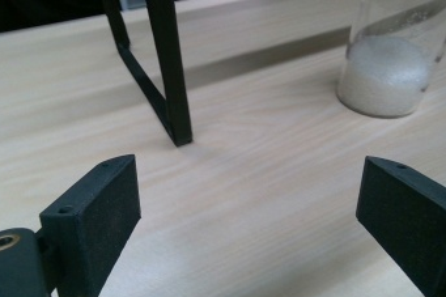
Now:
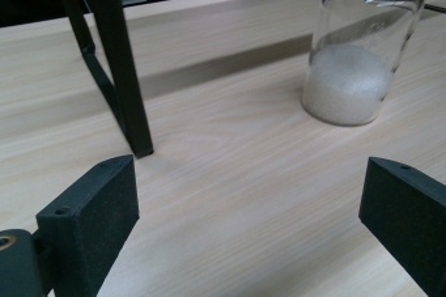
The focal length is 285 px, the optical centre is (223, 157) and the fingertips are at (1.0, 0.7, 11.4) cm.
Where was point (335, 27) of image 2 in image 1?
[375, 18]
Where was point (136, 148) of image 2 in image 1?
[177, 137]
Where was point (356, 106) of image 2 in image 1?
[395, 97]
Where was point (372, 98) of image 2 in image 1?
[412, 89]
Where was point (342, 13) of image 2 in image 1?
[383, 5]
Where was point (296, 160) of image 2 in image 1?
[333, 150]
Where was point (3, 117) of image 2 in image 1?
[47, 108]
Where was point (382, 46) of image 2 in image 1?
[424, 37]
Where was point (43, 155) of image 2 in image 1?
[87, 142]
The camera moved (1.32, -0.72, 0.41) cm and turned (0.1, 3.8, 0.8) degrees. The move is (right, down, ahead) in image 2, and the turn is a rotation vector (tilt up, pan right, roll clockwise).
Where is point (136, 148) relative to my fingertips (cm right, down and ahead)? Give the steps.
In image 1: (177, 137)
Lens distortion: small
Without the rotation = (177, 137) rotated by (-0.1, -3.8, -0.8) degrees = (157, 138)
Shift in x = 157 - 136 = 21 px
Pixels from centre = 157 - 223 = -66 px
Depth = (focal length * move right - pixels from centre * move ahead) / shift = (285 * 1.32 - (-66) * 0.41) / 21 = (376.2 - (-27.06)) / 21 = 403.26 / 21 = 19.2 cm
Right of the camera = (x - centre x) * depth / focal length = (136 - 223) * 19.2 / 285 = -5.9 cm
Down from the camera = (y - centre y) * depth / focal length = (148 - 157) * 19.2 / 285 = -0.6 cm
Offset = (right, down, depth) - fingertips = (-5.9, -0.6, 19.2) - (1.0, 0.7, 11.4) = (-6.9, -1.3, 7.8) cm
Would the fingertips close on that exact spot? no
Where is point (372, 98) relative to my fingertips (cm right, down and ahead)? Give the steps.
In image 1: (412, 89)
Lens distortion: small, but the point shifts too little to triangulate reliably
Depth: about 21.1 cm
Right of the camera = (x - centre x) * depth / focal length = (372 - 223) * 21.1 / 285 = 11.0 cm
Down from the camera = (y - centre y) * depth / focal length = (98 - 157) * 21.1 / 285 = -4.4 cm
Offset = (right, down, depth) - fingertips = (11.0, -4.4, 21.1) - (1.0, 0.7, 11.4) = (10.0, -5.1, 9.7) cm
Would the fingertips close on that exact spot? no
